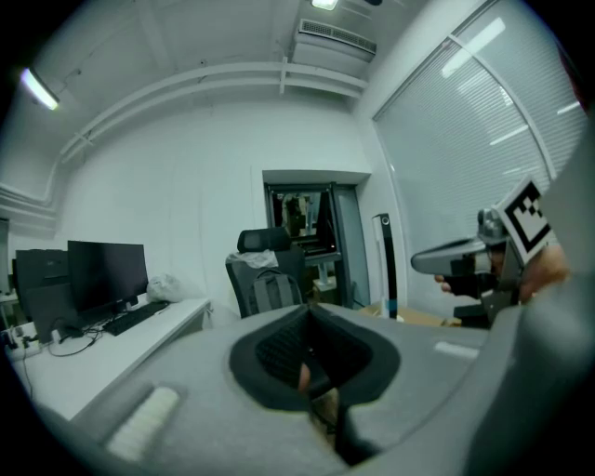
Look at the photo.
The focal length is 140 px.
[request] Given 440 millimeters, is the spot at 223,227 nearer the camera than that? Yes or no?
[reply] No.
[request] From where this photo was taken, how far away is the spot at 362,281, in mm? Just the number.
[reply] 1641
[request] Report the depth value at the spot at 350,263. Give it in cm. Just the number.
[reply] 162.8
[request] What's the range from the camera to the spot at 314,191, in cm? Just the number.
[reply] 150.7
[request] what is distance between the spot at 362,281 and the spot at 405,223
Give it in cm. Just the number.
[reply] 87.9
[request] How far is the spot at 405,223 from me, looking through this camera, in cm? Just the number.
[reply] 111.1
